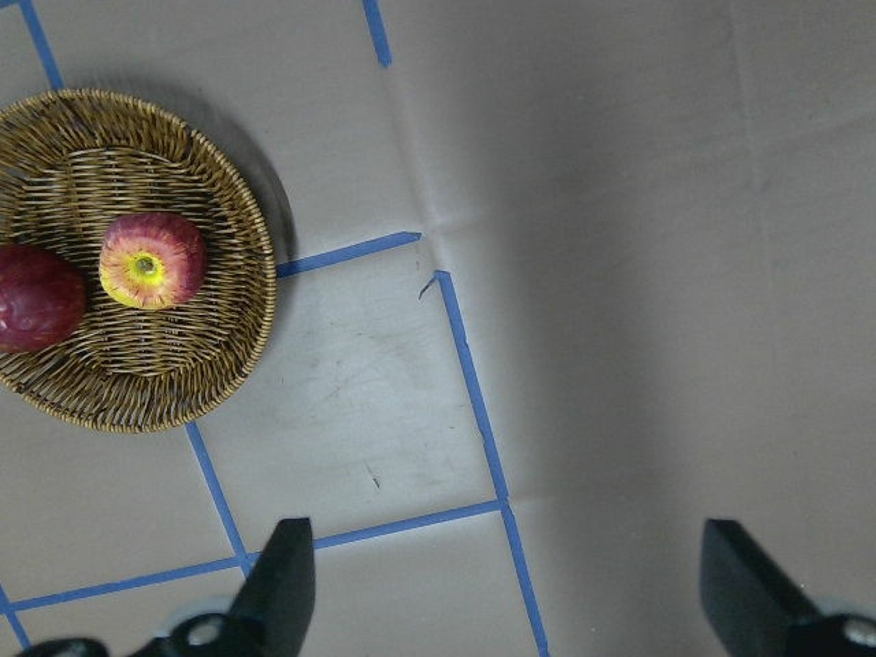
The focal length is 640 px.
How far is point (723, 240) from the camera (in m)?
0.48
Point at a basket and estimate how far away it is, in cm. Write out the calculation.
Location: (89, 156)
Edge pixels: (138, 99), (138, 431)
Apparent size = 431 - 99 = 332 px
Physical size ≈ 24.7 cm
Distance from the camera = focal length * physical size / apparent size = 640 * 24.7 / 332 = 47.6 cm
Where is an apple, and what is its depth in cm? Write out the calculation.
Location: (153, 252)
Edge pixels: (152, 212), (152, 308)
Apparent size = 308 - 212 = 96 px
Physical size ≈ 6.5 cm
Distance from the camera = focal length * physical size / apparent size = 640 * 6.5 / 96 = 43.3 cm
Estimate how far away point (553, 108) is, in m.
0.46
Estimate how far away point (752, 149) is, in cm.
45.9
